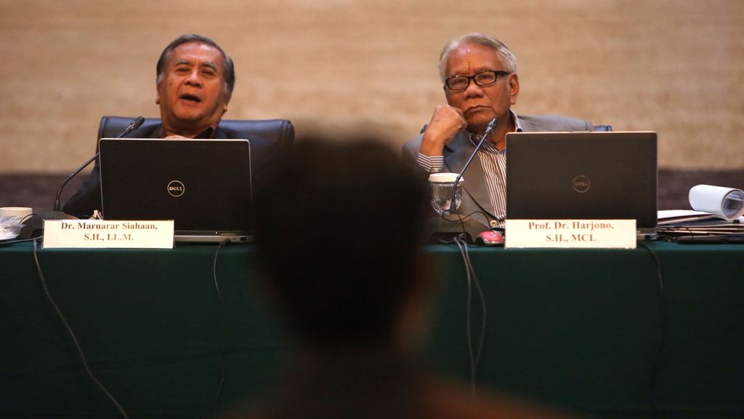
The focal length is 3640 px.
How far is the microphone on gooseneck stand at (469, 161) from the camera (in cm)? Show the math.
Opposite edges: (496, 118), (451, 195)
Physical span ≈ 22.0 cm
Span in pixels = √((496 − 451)² + (195 − 118)²) = 89 px
Depth = focal length × physical span ÷ span in pixels = 3640 × 22.0 ÷ 89 = 899.8 cm
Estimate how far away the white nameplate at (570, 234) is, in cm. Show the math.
Opposite edges: (505, 234), (637, 234)
Physical span ≈ 30.8 cm
Span in pixels = 637 − 505 = 132 px
Depth = focal length × physical span ÷ span in pixels = 3640 × 30.8 ÷ 132 = 849.3 cm
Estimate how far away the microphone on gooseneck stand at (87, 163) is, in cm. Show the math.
Opposite edges: (139, 116), (53, 208)
Physical span ≈ 31.5 cm
Span in pixels = √((139 − 53)² + (208 − 116)²) = 126 px
Depth = focal length × physical span ÷ span in pixels = 3640 × 31.5 ÷ 126 = 910.0 cm
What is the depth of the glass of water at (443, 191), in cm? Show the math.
Opposite edges: (445, 172), (445, 215)
Physical span ≈ 10.5 cm
Span in pixels = 215 − 172 = 43 px
Depth = focal length × physical span ÷ span in pixels = 3640 × 10.5 ÷ 43 = 888.8 cm
